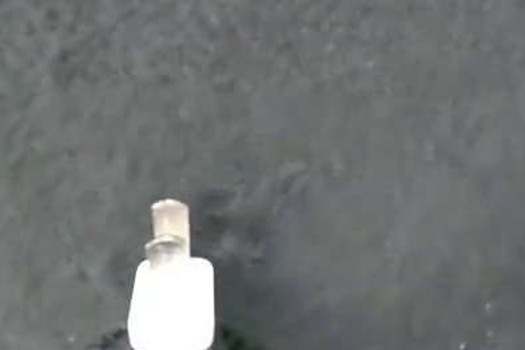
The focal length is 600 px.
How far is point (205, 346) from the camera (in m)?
0.116
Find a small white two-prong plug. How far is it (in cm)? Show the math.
Location: (172, 310)
Edge pixels: (127, 323), (214, 323)
Size in the image = 214 - 127 = 87 px
Physical size ~ 1.6 cm
Depth = focal length * physical size / size in the image = 600 * 1.6 / 87 = 11.0 cm
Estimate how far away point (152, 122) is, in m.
0.115
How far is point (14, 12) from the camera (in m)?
0.107
